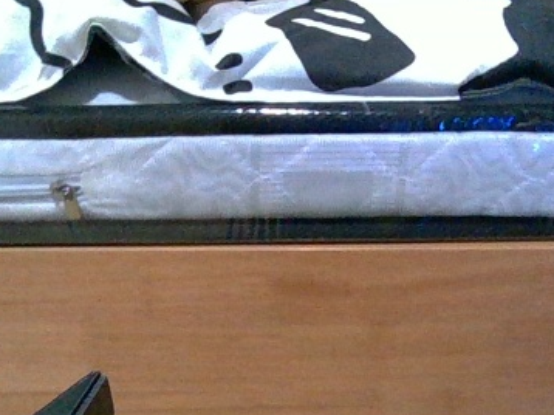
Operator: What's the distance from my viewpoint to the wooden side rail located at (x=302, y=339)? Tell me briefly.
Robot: Measured from the camera, the wooden side rail located at (x=302, y=339) is 36.4 centimeters away.
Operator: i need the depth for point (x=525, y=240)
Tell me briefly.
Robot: The distance between the lens and point (x=525, y=240) is 34.7 centimeters.
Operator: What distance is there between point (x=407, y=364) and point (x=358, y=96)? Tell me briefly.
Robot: The segment joining point (x=407, y=364) and point (x=358, y=96) has a length of 16.5 centimeters.
